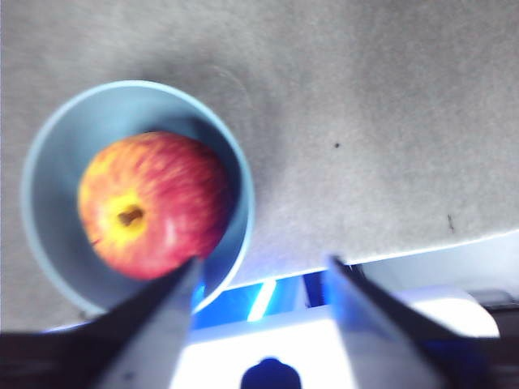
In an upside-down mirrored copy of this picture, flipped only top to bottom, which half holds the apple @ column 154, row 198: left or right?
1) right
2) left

2) left

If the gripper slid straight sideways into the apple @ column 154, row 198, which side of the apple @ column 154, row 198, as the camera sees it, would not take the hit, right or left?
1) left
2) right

1) left

